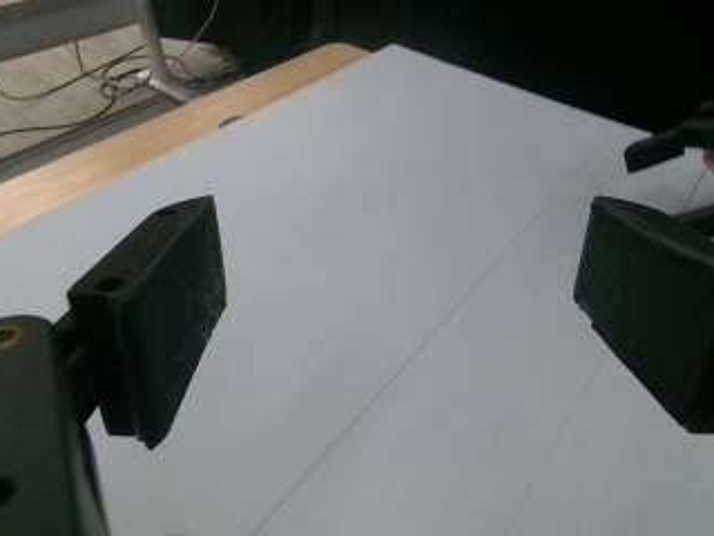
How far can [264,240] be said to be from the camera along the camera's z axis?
36.6 centimetres

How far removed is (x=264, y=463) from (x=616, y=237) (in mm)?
212

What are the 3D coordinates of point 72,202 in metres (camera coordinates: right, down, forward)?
(-0.231, -0.053, 0.397)

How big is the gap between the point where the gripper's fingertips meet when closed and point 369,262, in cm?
24.5

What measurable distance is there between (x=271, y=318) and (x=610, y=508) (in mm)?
216

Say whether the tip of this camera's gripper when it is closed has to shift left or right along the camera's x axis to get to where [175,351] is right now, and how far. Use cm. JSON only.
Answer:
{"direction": "left", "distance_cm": 3.9}

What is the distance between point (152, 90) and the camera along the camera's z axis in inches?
77.47

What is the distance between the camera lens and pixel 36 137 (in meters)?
1.71

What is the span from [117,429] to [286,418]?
0.641ft

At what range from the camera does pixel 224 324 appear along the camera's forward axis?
0.31 meters

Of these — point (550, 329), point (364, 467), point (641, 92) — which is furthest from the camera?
point (641, 92)

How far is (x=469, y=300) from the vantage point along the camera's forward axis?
33.0 centimetres

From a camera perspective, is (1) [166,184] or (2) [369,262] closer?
(2) [369,262]

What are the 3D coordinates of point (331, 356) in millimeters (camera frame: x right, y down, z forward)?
(-15, 54, 295)

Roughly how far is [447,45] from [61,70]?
1.68 meters

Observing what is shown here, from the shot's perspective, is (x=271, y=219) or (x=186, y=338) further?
(x=271, y=219)

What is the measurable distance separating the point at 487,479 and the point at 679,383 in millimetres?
190

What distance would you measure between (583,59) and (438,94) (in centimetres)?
73.5

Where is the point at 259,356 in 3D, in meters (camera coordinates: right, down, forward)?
(-0.058, 0.053, 0.294)

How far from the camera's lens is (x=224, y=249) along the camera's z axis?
360 mm

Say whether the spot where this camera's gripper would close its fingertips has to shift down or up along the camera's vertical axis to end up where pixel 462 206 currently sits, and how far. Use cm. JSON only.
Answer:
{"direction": "up", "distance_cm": 4.7}

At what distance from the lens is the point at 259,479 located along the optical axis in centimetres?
24.3

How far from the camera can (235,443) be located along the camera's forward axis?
0.26m

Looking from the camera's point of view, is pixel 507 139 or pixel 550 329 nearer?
pixel 550 329

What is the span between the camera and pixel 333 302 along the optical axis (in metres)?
0.32

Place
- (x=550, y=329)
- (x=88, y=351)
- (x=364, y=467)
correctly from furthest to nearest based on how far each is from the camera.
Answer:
(x=550, y=329)
(x=364, y=467)
(x=88, y=351)

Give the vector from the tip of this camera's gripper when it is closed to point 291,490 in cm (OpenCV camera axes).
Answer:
(-4.0, 11.4, 13.1)
